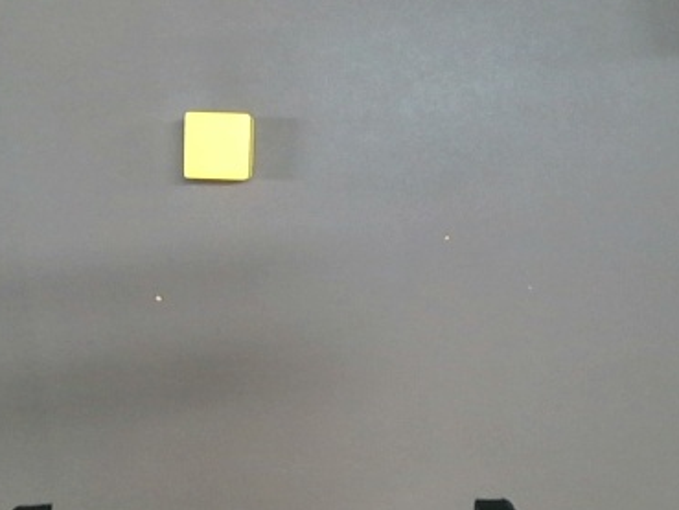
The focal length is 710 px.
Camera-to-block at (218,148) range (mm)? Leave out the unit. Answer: 542
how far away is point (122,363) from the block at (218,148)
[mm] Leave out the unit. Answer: 205
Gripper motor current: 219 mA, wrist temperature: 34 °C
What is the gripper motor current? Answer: The gripper motor current is 219 mA.
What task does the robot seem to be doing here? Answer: Probably picking up or placing a block
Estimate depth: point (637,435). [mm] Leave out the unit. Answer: 622
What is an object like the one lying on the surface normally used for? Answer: Stacking or building
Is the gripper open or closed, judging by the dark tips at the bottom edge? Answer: Open
